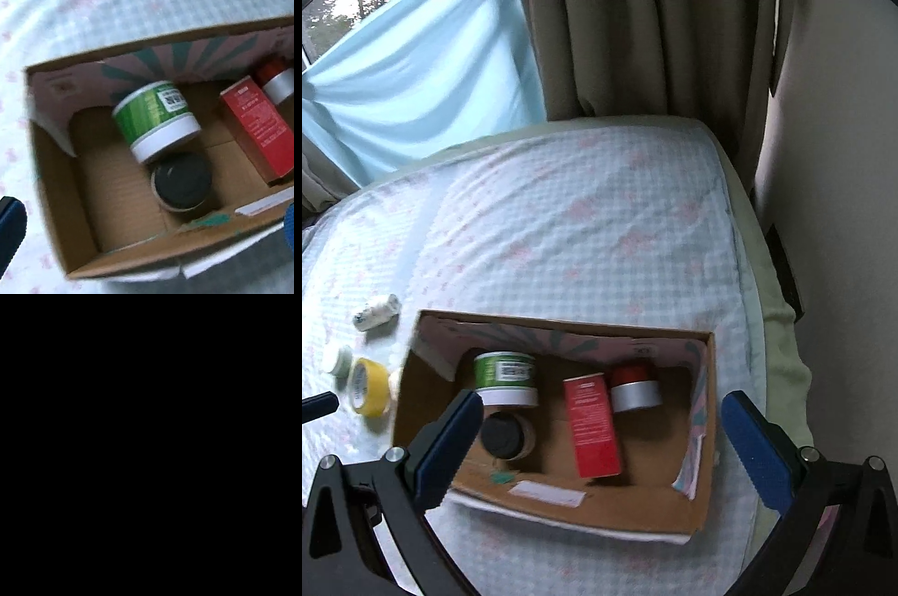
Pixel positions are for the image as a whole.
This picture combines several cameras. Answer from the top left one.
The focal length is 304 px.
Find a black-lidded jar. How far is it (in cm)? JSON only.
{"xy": [181, 179], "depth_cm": 25.5}
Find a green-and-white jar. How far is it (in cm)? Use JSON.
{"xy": [157, 120], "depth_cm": 25.1}
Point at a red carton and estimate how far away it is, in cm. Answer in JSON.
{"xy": [263, 130], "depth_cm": 26.8}
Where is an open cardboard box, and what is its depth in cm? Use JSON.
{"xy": [76, 226], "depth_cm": 23.8}
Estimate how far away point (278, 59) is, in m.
0.30
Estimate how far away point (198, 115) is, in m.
0.31
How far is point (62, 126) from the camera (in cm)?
29.2
